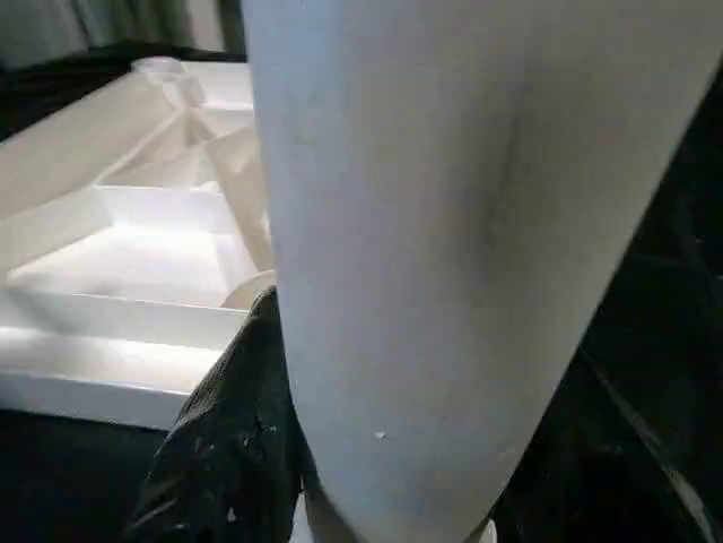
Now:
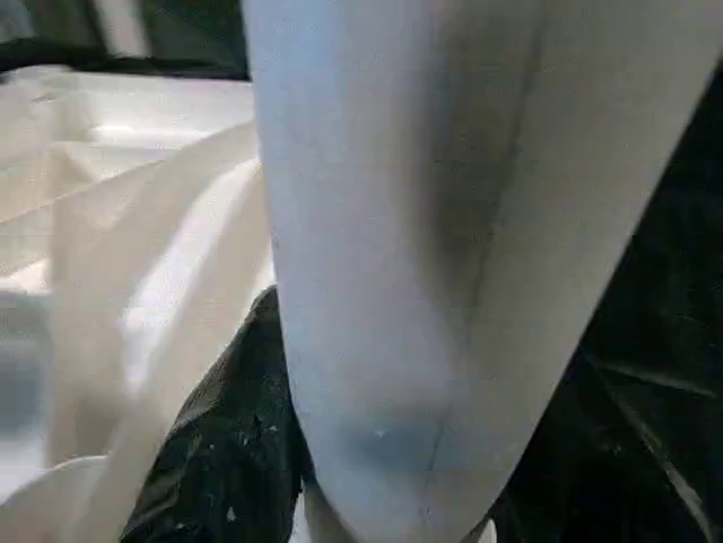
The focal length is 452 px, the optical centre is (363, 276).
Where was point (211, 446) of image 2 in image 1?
on the gripper
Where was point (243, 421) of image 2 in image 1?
on the gripper
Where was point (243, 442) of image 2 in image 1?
on the gripper
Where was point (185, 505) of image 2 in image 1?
on the gripper
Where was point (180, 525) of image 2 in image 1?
on the gripper
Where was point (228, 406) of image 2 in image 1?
on the gripper
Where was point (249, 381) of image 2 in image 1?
on the gripper
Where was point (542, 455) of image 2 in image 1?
on the gripper
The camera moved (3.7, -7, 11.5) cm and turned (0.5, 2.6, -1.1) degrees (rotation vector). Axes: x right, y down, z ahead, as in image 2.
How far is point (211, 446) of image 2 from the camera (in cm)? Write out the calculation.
Same point in image 1: it moves with the camera, so can't triangulate
Estimated depth ~ 6.1 cm
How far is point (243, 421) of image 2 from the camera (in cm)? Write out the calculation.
Same point in image 1: it moves with the camera, so can't triangulate
Estimated depth ~ 6.5 cm
